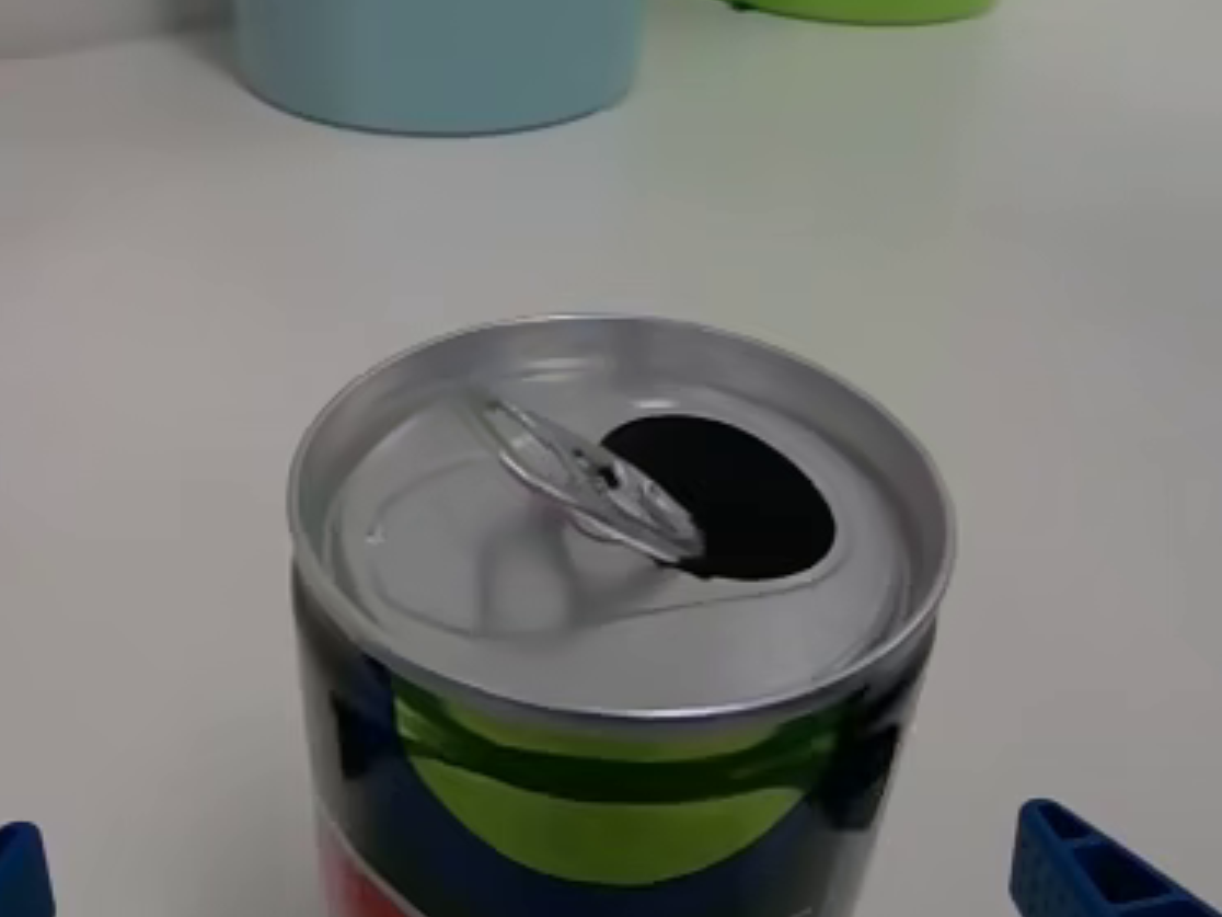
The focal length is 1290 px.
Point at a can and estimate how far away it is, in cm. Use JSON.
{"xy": [606, 718], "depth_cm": 8.4}
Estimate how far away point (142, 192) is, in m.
0.40
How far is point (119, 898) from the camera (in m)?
0.19
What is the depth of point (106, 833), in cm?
19.9
